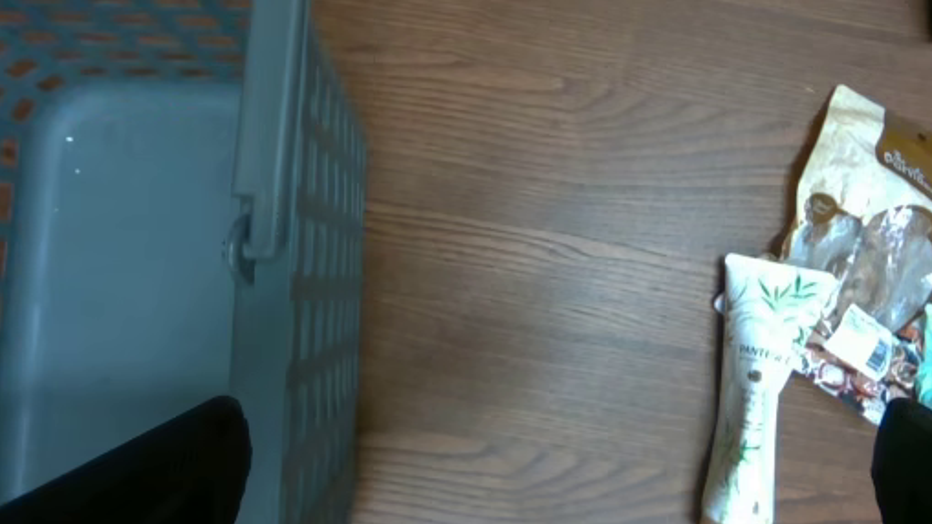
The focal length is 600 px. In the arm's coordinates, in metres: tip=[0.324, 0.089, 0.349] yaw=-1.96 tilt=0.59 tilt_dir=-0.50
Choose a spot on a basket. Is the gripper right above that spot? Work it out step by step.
Basket: pixel (165, 152)
Where the gripper would land: (515, 325)
Gap right in the image ~ -0.251 m
Gap up in the image ~ 0.120 m
Image right, in the arm's axes = (cos(yaw), sin(yaw)) = (cos(-1.96), sin(-1.96)) = (-0.379, -0.925)
Image up, in the arm's axes = (-sin(yaw), cos(yaw)) = (0.925, -0.379)
Move = gap right * image right + gap up * image up = -0.251 * (-0.379, -0.925) + 0.120 * (0.925, -0.379) = (0.206, 0.187) m
New position = tip + move = (0.324, 0.089) + (0.206, 0.187) = (0.530, 0.276) m
Distance to move = sqrt(0.206**2 + 0.187**2) = 0.278 m
Lined up (within 0.02 m)? 0.278 >= 0.02, so no
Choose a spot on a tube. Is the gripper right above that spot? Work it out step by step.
Tube: pixel (779, 294)
Where the gripper would land: (515, 325)
Gap right in the image ~ 0.195 m
Gap up in the image ~ 0.026 m
Image right, in the arm's axes = (cos(yaw), sin(yaw)) = (cos(-1.96), sin(-1.96)) = (-0.379, -0.925)
Image up, in the arm's axes = (-sin(yaw), cos(yaw)) = (0.925, -0.379)
Move = gap right * image right + gap up * image up = 0.195 * (-0.379, -0.925) + 0.026 * (0.925, -0.379) = (-0.050, -0.190) m
New position = tip + move = (0.324, 0.089) + (-0.050, -0.190) = (0.274, -0.101) m
Distance to move = sqrt((-0.050)**2 + (-0.190)**2) = 0.196 m
Lined up (within 0.02 m)? 0.196 >= 0.02, so no
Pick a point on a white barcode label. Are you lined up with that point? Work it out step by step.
White barcode label: pixel (861, 341)
Where the gripper would land: (515, 325)
Gap right in the image ~ 0.259 m
Gap up in the image ~ -0.009 m
Image right, in the arm's axes = (cos(yaw), sin(yaw)) = (cos(-1.96), sin(-1.96)) = (-0.379, -0.925)
Image up, in the arm's axes = (-sin(yaw), cos(yaw)) = (0.925, -0.379)
Move = gap right * image right + gap up * image up = 0.259 * (-0.379, -0.925) + (-0.009) * (0.925, -0.379) = (-0.106, -0.236) m
New position = tip + move = (0.324, 0.089) + (-0.106, -0.236) = (0.218, -0.147) m
Distance to move = sqrt((-0.106)**2 + (-0.236)**2) = 0.259 m
Lined up (within 0.02 m)? 0.259 >= 0.02, so no
